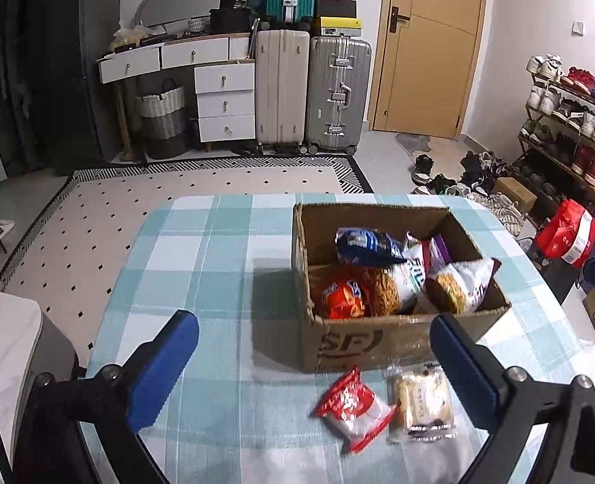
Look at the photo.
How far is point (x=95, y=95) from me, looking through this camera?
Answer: 1.213 metres
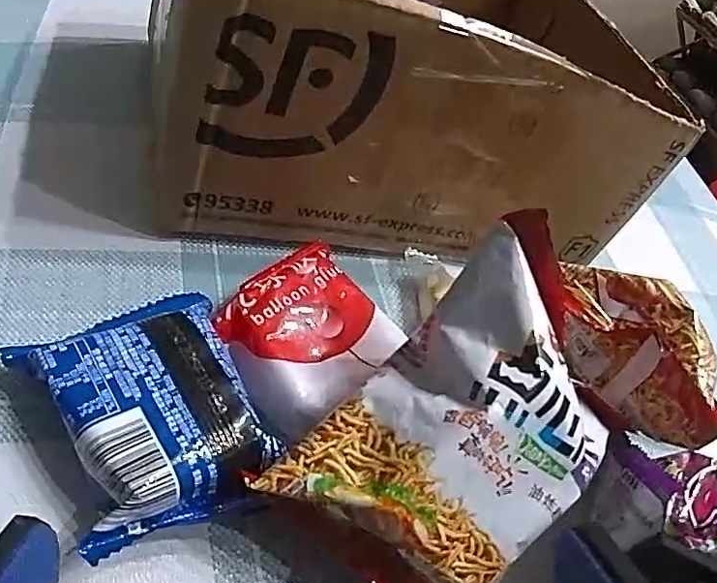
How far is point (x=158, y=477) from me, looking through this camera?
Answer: 0.126 metres
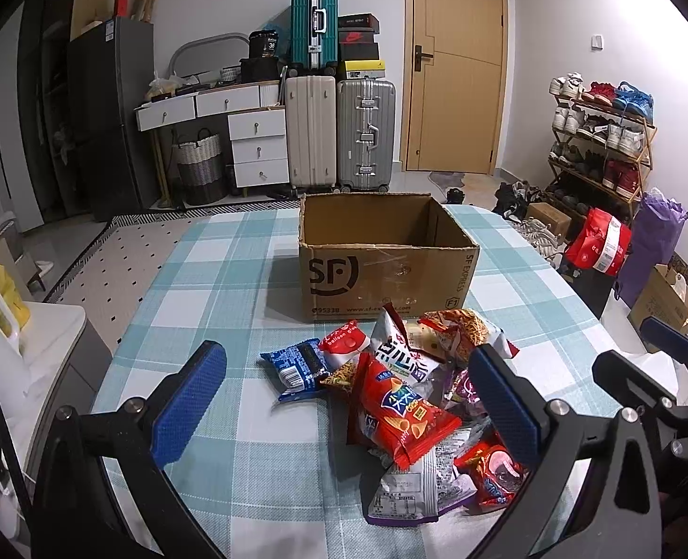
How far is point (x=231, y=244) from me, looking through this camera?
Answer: 0.499 metres
